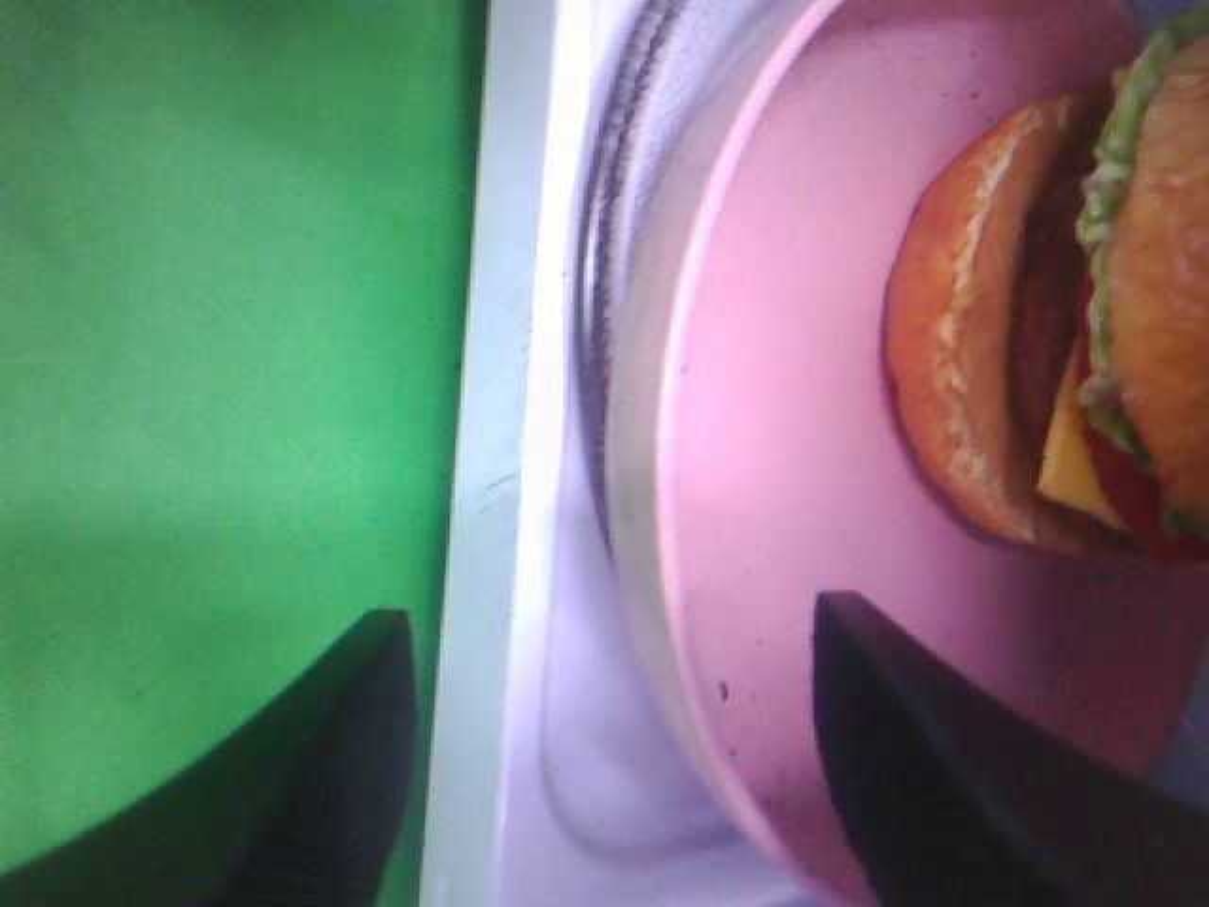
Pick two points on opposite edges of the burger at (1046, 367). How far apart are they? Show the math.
Actual size ≈ 10.0 cm
Endpoints: (1046, 99), (1046, 547)
Apparent size = 547 - 99 = 448 px
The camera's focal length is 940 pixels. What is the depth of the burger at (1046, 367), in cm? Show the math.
Distance = focal length · actual size / apparent size = 940 · 10.0 / 448 = 21.0 cm
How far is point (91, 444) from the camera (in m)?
0.175
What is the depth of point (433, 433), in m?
0.214
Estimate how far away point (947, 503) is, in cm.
23.8
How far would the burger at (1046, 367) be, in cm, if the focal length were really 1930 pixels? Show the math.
Distance = focal length · actual size / apparent size = 1930 · 10.0 / 448 = 43.1 cm
